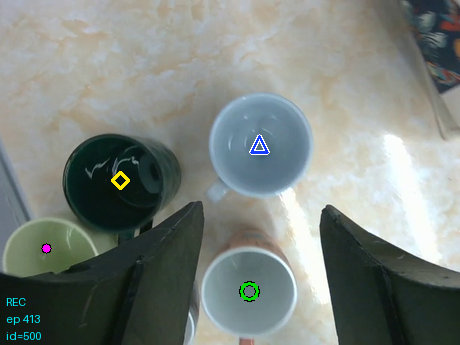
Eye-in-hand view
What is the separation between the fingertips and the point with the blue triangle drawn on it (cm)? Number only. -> 18.8
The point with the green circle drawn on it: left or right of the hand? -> left
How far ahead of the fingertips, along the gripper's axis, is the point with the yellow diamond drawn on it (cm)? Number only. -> 13.5
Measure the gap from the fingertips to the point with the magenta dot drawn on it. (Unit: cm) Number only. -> 27.4
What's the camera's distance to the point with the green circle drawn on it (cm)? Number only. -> 31.8
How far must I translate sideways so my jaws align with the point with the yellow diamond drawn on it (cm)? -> 15.5 left
